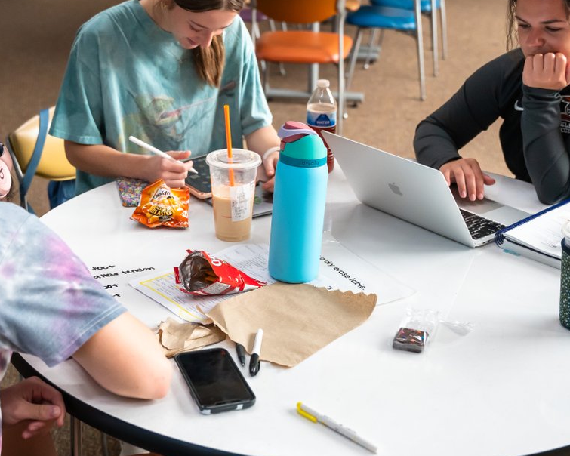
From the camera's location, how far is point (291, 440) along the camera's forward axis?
3.33 ft

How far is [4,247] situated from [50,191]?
54.2 inches

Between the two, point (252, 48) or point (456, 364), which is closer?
point (456, 364)

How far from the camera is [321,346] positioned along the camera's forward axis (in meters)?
1.21

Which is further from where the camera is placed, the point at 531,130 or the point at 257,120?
the point at 257,120

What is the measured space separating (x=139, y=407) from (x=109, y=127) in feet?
3.34

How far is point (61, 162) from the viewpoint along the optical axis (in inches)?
91.5

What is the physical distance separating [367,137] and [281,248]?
3130mm

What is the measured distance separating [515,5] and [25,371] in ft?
4.35

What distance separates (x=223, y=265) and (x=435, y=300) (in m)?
0.34

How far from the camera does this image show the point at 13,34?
6435 millimetres

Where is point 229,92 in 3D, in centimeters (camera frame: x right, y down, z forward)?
(-14, -35, 210)

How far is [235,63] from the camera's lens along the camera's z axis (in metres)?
2.07

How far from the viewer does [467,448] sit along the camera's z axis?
3.32 ft

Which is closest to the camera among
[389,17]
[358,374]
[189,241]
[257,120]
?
[358,374]

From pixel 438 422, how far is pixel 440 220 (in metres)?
0.55

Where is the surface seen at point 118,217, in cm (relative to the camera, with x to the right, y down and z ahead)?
(-33, -2, 163)

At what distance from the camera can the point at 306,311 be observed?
1292mm

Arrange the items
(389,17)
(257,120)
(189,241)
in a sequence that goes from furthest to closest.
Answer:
(389,17) > (257,120) > (189,241)

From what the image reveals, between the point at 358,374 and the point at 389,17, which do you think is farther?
the point at 389,17

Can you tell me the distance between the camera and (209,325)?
4.10 ft

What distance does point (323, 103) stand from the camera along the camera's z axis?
2.08 meters

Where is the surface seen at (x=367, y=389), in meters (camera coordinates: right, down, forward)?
(0.11, 0.21, 1.12)
